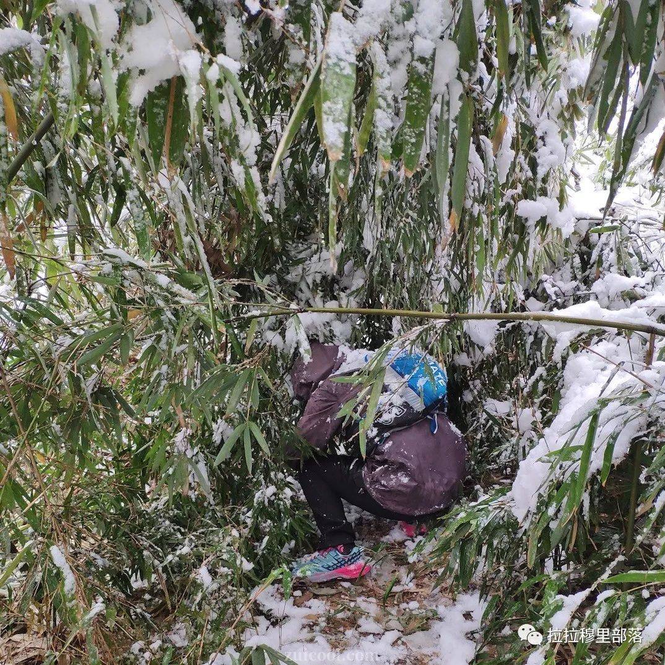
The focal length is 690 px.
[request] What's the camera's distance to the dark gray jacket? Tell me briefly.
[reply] The camera sees the dark gray jacket at a depth of 2.20 meters.
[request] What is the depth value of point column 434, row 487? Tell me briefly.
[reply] Measured from the camera, point column 434, row 487 is 2.21 meters away.
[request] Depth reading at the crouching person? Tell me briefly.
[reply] The distance between the lens and the crouching person is 2.20 meters.
